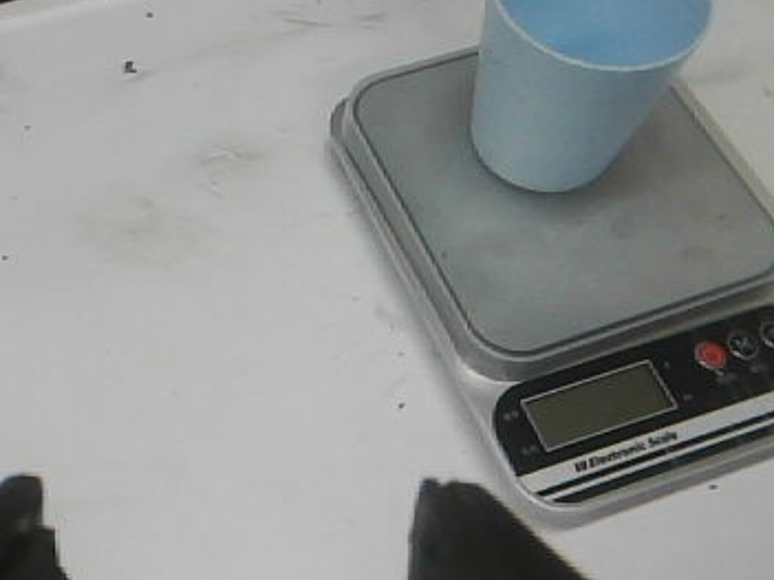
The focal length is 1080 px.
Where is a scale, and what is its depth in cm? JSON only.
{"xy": [631, 338], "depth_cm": 40.7}
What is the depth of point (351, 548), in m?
0.389
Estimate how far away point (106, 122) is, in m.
0.489
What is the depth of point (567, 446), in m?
0.389
